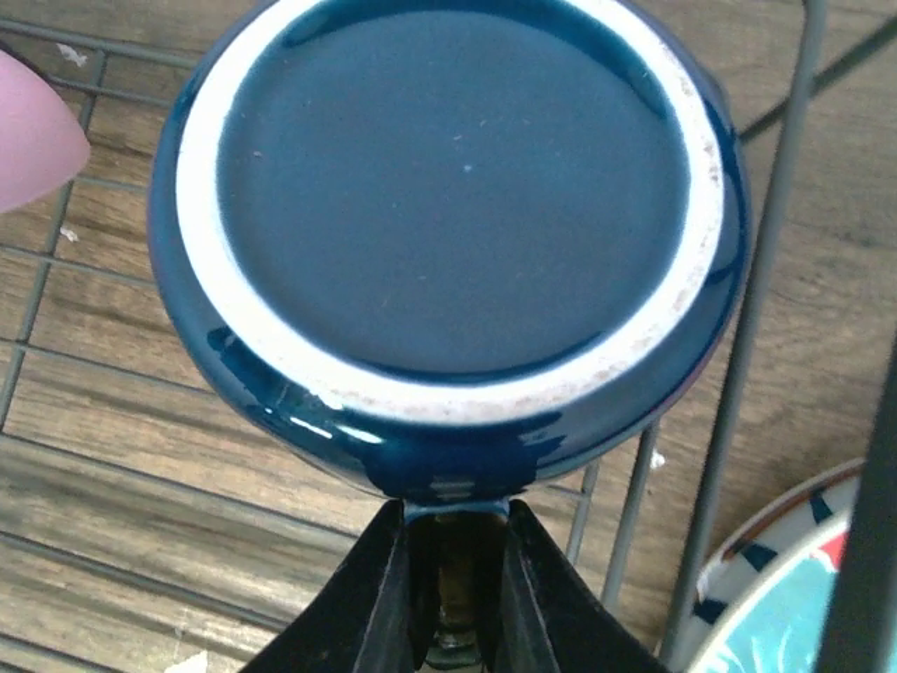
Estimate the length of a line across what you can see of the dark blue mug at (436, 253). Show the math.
Actual size ≈ 7.4 cm
Opposite edges: (152, 253), (747, 253)
Apparent size = 747 - 152 = 595 px
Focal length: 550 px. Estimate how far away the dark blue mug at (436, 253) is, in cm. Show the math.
Depth = focal length · actual size / apparent size = 550 · 7.4 / 595 = 6.8 cm
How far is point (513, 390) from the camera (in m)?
0.061
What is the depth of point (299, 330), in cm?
6.3
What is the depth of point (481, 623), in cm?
8.7
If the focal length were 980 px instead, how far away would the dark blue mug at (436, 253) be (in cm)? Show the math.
Depth = focal length · actual size / apparent size = 980 · 7.4 / 595 = 12.2 cm
